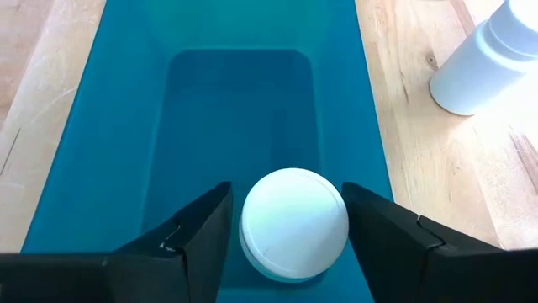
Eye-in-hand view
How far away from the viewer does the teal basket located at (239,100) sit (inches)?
7.5
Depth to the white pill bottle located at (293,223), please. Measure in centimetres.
8.8
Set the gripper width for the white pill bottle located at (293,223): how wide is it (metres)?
0.035
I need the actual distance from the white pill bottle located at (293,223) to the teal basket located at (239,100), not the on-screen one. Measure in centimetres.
12.1
